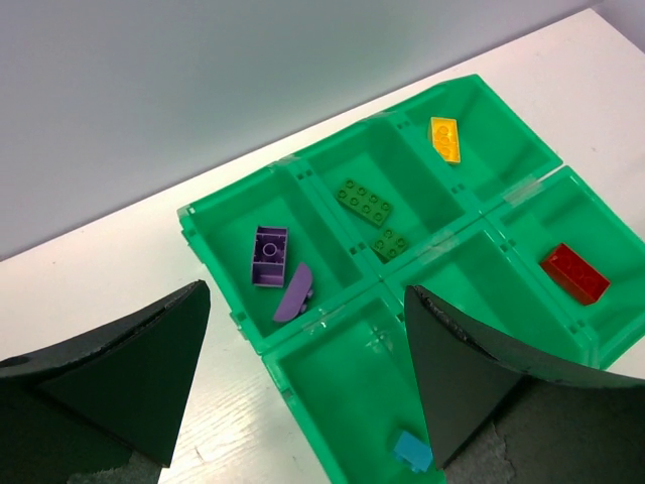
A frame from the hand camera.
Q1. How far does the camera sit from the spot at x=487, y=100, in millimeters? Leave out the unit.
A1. 442

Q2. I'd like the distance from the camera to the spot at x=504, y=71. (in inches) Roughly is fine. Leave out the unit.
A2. 22

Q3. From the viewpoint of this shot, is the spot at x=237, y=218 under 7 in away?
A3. Nope

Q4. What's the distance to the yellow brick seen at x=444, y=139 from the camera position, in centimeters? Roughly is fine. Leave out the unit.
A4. 48

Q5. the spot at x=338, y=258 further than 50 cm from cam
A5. Nope

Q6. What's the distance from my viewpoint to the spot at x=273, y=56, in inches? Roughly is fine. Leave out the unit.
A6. 15

